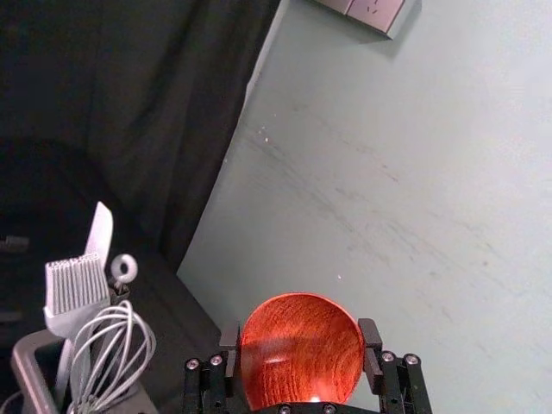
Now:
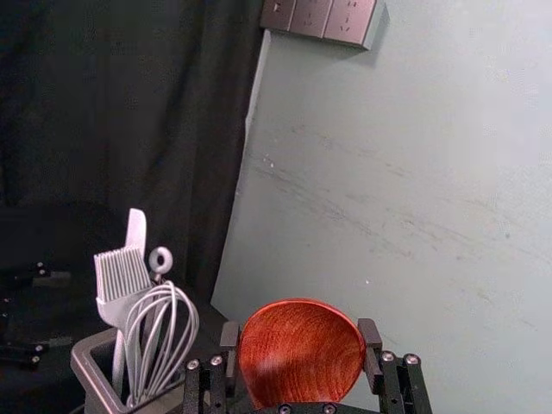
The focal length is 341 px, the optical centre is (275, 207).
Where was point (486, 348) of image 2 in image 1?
[438, 361]
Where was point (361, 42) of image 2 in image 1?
[386, 30]
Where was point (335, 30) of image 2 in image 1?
[361, 9]
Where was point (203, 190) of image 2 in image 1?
[191, 151]
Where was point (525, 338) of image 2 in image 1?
[476, 360]
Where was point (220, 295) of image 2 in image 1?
[192, 257]
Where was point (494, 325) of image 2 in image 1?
[450, 343]
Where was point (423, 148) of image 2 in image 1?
[423, 158]
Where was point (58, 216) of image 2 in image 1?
[29, 155]
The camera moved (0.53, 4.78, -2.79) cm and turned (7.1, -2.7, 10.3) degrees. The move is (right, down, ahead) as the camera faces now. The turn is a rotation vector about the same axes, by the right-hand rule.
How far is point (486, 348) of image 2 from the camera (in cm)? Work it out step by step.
Match in image 1: (438, 361)
Lens distortion: small
Corrected for the turn = (438, 361) rotated by (-7.1, 2.7, -10.3) degrees = (501, 383)
Shift in y = 383 − 348 = 35 px
Pixels from centre = 383 − 207 = 176 px
Depth = (focal length × move down − pixels from centre × move ahead) ÷ shift = (341 × 4.78 − 176 × (-2.79)) ÷ 35 = (1629.98 − (-491.04)) ÷ 35 = 2121.02 ÷ 35 = 60.6 cm
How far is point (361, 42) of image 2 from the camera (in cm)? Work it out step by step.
Match in image 1: (386, 30)
Lens distortion: small
Corrected for the turn = (386, 30) rotated by (-7.1, 2.7, -10.3) degrees = (369, 61)
Shift in y = 61 − 42 = 19 px
Pixels from centre = 61 − 207 = -146 px
Depth = (focal length × move down − pixels from centre × move ahead) ÷ shift = (341 × 4.78 − (-146) × (-2.79)) ÷ 19 = (1629.98 − 407.34) ÷ 19 = 1222.64 ÷ 19 = 64.3 cm
